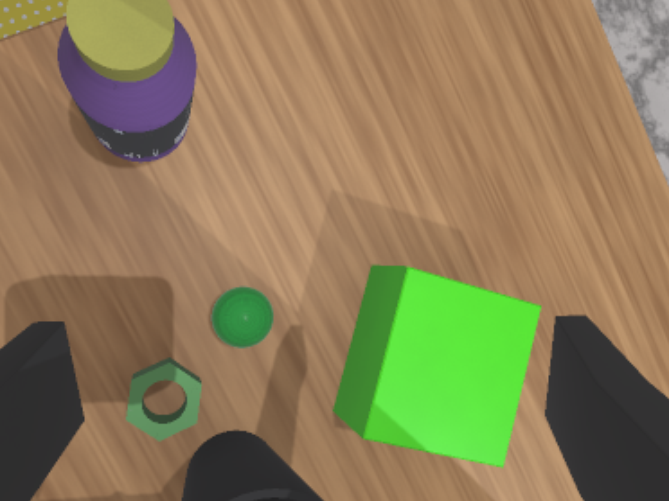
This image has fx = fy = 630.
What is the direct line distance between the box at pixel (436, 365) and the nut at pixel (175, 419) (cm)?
Around 12.6 centimeters, point to point.
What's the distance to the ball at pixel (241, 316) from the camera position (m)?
I'd say 0.296 meters.
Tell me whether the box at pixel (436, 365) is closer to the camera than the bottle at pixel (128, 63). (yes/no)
no
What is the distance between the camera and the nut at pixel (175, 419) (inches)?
About 11.9 inches.
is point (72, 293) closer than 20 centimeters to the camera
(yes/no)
no
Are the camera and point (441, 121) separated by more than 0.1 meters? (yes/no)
yes
